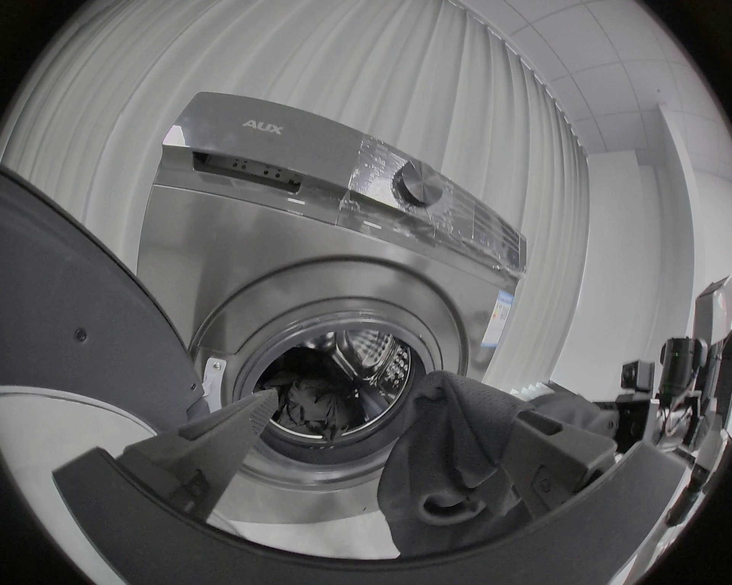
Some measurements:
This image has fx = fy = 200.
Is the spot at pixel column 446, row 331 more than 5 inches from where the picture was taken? Yes.
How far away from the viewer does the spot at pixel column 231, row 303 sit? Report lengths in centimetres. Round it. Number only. 19
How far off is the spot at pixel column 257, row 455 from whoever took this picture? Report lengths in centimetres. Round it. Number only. 24
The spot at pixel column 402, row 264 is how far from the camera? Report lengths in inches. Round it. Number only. 9
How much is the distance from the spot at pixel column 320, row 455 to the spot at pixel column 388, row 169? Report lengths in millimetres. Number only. 481
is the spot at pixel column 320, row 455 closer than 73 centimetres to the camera Yes.
